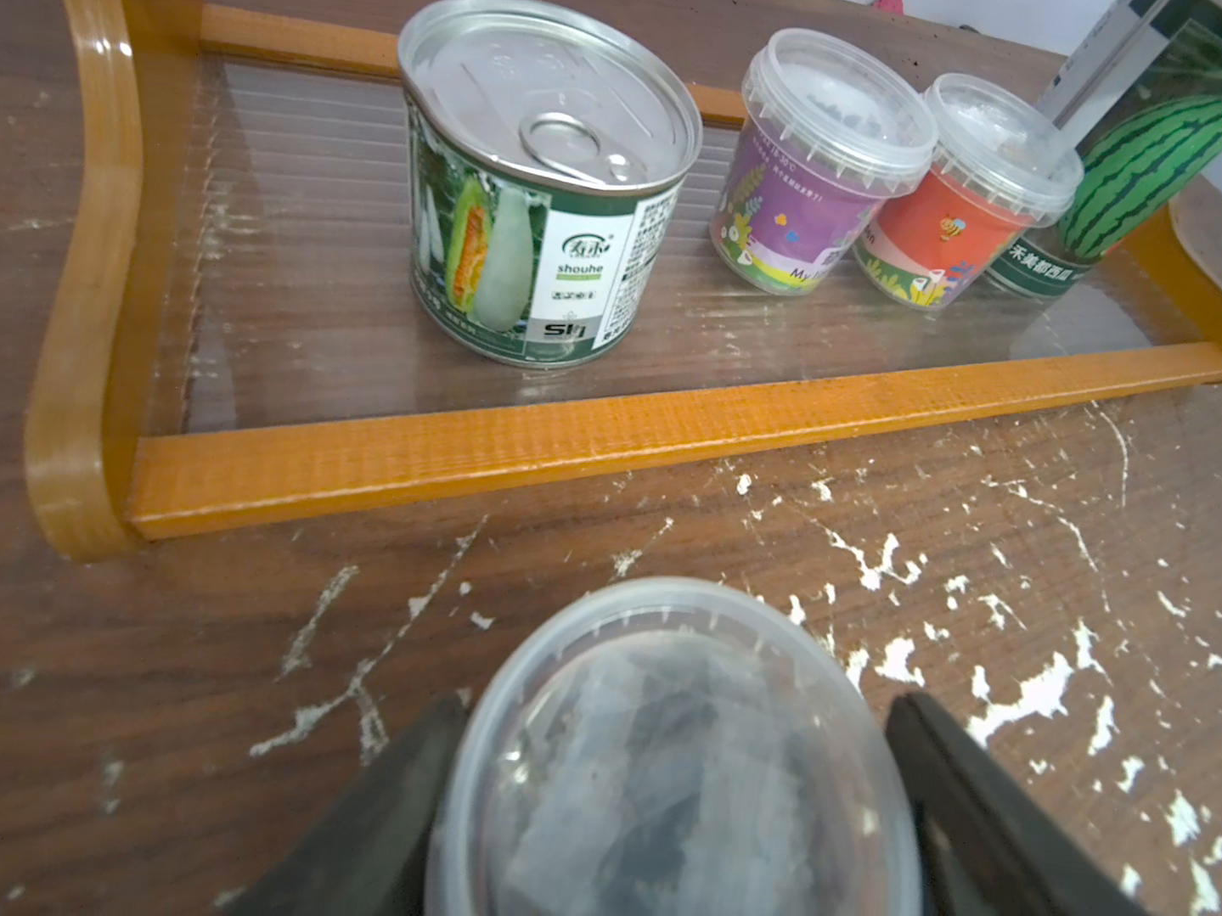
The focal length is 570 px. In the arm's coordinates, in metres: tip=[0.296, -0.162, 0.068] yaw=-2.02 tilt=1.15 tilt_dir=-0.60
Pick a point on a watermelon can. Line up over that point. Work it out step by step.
Watermelon can: pixel (1193, 54)
Where the gripper would land: (596, 771)
Offset right in the image: about 0.181 m
Offset up in the image: about 0.204 m
Image right, in the arm's axes = (cos(yaw), sin(yaw)) = (cos(-2.02), sin(-2.02)) = (-0.434, -0.901)
Image up, in the arm's axes = (-sin(yaw), cos(yaw)) = (0.901, -0.434)
Move = offset right * image right + offset up * image up = 0.181 * (-0.434, -0.901) + 0.204 * (0.901, -0.434) = (0.105, -0.252) m
New position = tip + move = (0.296, -0.162) + (0.105, -0.252) = (0.401, -0.414) m
Length of the move = sqrt(0.105^2 + (-0.252)^2) = 0.273 m
Already lined up (within 0.02 m)? 0.273 >= 0.02, so no
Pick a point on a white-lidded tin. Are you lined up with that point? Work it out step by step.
White-lidded tin: pixel (554, 121)
Where the gripper would land: (596, 771)
Offset right in the image: about -0.037 m
Offset up in the image: about 0.118 m
Image right, in the arm's axes = (cos(yaw), sin(yaw)) = (cos(-2.02), sin(-2.02)) = (-0.434, -0.901)
Image up, in the arm's axes = (-sin(yaw), cos(yaw)) = (0.901, -0.434)
Move = offset right * image right + offset up * image up = -0.037 * (-0.434, -0.901) + 0.118 * (0.901, -0.434) = (0.122, -0.018) m
New position = tip + move = (0.296, -0.162) + (0.122, -0.018) = (0.418, -0.180) m
Length of the move = sqrt(0.122^2 + (-0.018)^2) = 0.123 m
Lined up (within 0.02 m)? 0.123 >= 0.02, so no
